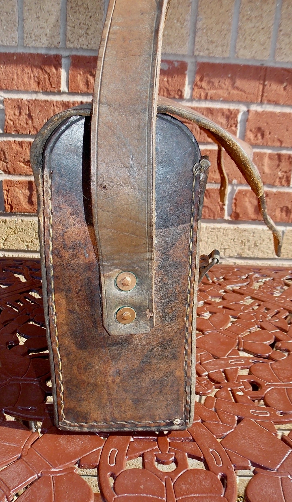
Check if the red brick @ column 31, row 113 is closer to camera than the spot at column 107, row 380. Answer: No.
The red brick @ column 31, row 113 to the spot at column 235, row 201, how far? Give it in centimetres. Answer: Approximately 39.0 cm.
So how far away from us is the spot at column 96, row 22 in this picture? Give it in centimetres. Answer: Approximately 81.1 cm.
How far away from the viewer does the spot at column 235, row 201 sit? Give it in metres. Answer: Approximately 0.903 m.
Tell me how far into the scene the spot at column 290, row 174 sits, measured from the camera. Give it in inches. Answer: Approximately 34.9 in.
